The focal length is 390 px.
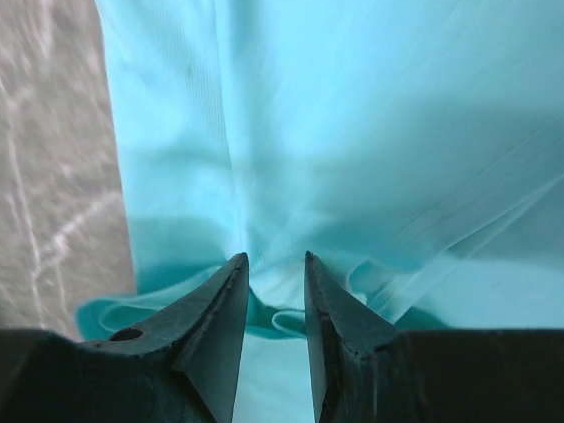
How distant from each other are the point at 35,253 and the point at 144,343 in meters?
0.275

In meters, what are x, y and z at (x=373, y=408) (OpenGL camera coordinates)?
(0.010, -0.022, -0.043)

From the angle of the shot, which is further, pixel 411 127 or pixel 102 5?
pixel 102 5

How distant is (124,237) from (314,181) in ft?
0.454

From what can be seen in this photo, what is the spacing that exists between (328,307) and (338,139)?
0.251 feet

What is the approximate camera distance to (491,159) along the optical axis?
0.129m

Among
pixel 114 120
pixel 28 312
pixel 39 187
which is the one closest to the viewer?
pixel 114 120

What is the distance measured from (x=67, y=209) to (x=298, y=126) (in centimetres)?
17.4

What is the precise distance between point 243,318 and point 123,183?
11.4cm

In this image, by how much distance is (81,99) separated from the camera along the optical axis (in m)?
0.199

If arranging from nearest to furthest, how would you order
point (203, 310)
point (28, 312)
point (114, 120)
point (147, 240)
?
point (203, 310), point (114, 120), point (147, 240), point (28, 312)

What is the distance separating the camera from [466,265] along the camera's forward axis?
0.495ft

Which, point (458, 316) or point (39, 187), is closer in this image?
point (458, 316)

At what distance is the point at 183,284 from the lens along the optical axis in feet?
0.705

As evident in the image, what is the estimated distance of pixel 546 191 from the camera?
0.421 ft

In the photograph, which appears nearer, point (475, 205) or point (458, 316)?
point (475, 205)

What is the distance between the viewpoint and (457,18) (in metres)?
0.115

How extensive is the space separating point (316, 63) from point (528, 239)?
0.099 meters

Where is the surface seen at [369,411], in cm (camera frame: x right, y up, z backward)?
(1.0, -2.3, -4.5)

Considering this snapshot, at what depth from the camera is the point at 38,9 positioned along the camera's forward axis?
18.2 cm

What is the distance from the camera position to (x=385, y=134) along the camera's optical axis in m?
0.140

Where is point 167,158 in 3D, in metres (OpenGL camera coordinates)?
(-0.054, 0.025, -0.186)

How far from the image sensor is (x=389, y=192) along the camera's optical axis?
0.149m
